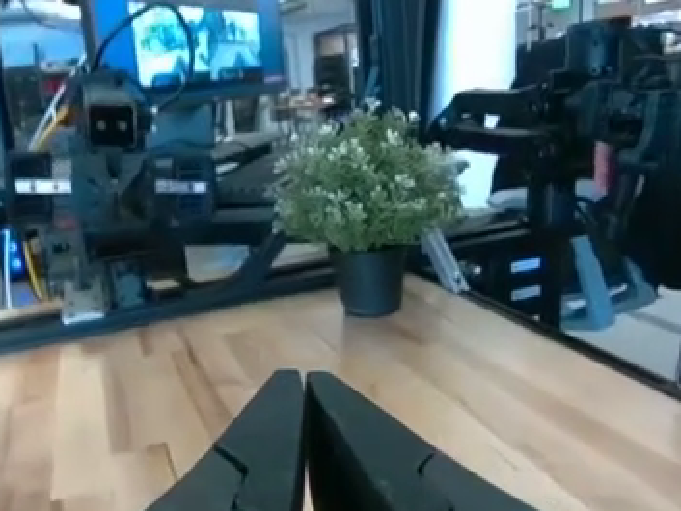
direct distance the surface at (205, 483)–the surface at (207, 504) (cm):
0.5
lens-to-surface at (292, 415) distance (cm):
8.4
Distance (the surface at (460, 492), the surface at (292, 415)) (cm):
2.7
depth reading for the surface at (205, 483) (cm):
6.5
depth at the surface at (207, 504) (cm):
5.9
